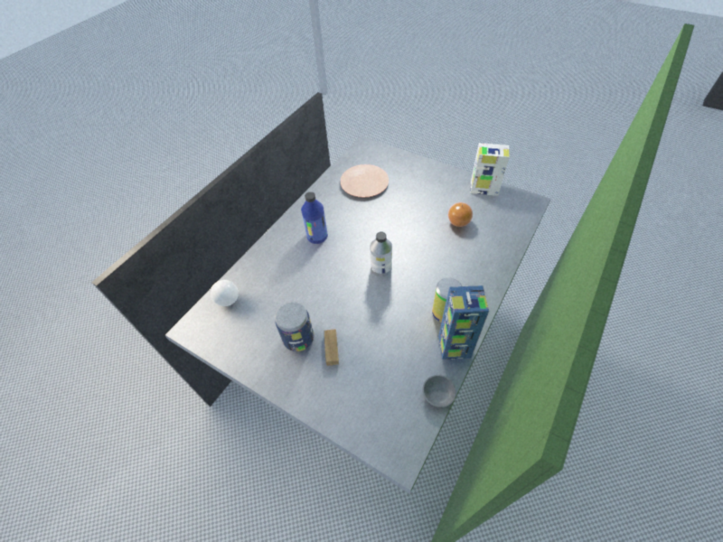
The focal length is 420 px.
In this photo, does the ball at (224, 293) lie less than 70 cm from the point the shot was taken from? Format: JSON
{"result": false}
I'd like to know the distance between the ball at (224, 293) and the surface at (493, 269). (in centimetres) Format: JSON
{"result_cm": 76.1}
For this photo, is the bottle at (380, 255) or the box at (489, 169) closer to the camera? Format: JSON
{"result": "bottle"}
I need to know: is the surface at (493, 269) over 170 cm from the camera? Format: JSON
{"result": false}
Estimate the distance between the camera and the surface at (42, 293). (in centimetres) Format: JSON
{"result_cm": 221.4}
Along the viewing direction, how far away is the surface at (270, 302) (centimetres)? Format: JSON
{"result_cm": 118.2}
